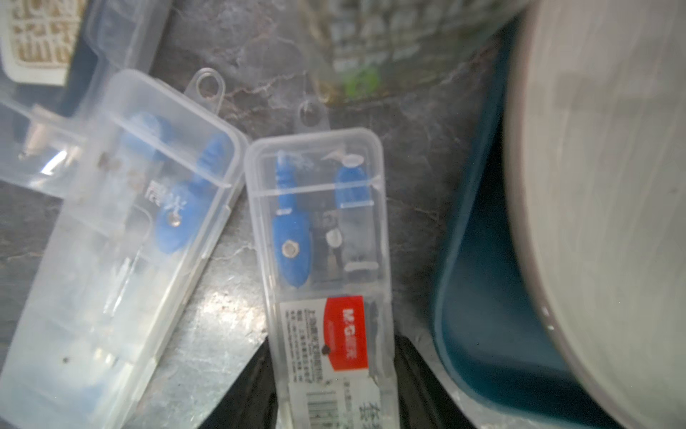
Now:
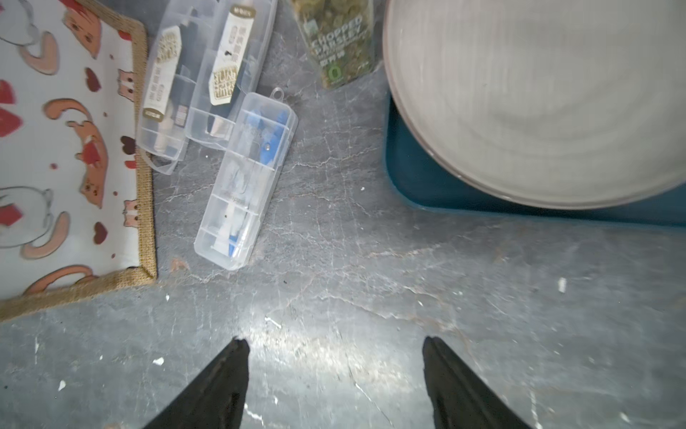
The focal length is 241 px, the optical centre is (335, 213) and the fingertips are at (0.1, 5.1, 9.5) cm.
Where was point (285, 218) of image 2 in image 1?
[214, 344]
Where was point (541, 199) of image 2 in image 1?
out of view
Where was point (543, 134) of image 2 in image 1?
out of view
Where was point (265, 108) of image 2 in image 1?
[172, 116]
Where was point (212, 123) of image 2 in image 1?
[25, 133]
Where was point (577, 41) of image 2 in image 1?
out of view
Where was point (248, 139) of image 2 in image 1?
[122, 199]
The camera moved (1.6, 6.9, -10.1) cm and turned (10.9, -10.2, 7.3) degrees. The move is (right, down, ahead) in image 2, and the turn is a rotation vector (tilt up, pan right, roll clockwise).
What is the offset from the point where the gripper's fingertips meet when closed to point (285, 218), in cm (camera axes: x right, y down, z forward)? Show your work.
Match in image 1: (214, 344)
Lens distortion: small
Corrected for the turn = (214, 344) rotated by (-10.9, 10.2, -7.3) degrees = (273, 412)
Disparity in y = 412 - 218 = 194 px
Pixels from centre = 412 - 213 = 199 px
Depth = (focal length × move down - pixels from centre × move ahead) / disparity = (241 × 6.9 - 199 × (-10.1)) / 194 = (1662.9 - (-2009.9)) / 194 = 3672.8 / 194 = 18.9 cm
Right of the camera = (x - centre x) × depth / focal length = (285 - 335) × 18.9 / 241 = -3.9 cm
Down from the camera = (y - centre y) × depth / focal length = (218 - 213) × 18.9 / 241 = 0.4 cm
From the fingertips = (right, down, depth) - fingertips = (-3.9, 0.4, 18.9) - (0.1, 5.1, 9.5) = (-4.0, -4.7, 9.4) cm
If I closed now, would that point be between the fingertips? no
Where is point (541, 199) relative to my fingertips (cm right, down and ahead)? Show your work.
Match in image 1: out of view, so can't triangulate
Depth ≈ 13.7 cm
Right of the camera = (x - centre x) × depth / focal length = (541 - 335) × 13.7 / 241 = 11.7 cm
Down from the camera = (y - centre y) × depth / focal length = (199 - 213) × 13.7 / 241 = -0.8 cm
From the fingertips = (right, down, depth) - fingertips = (11.7, -0.8, 13.7) - (0.1, 5.1, 9.5) = (11.6, -5.9, 4.2) cm
If I closed now, would that point be between the fingertips? no
